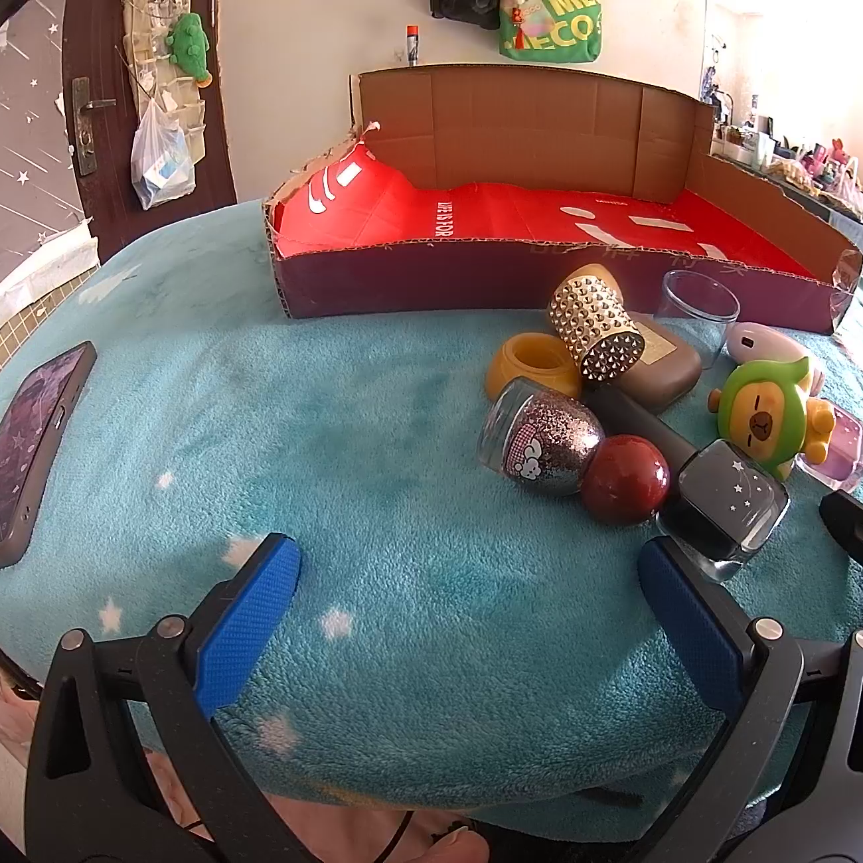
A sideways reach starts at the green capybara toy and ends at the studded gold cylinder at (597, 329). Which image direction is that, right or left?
Left.

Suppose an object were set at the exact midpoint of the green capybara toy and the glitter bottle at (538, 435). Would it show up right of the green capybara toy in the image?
No.

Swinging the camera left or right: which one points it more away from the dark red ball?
Left.

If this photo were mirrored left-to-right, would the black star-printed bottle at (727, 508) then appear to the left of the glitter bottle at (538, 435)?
Yes.

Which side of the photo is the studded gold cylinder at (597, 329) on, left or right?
Right.

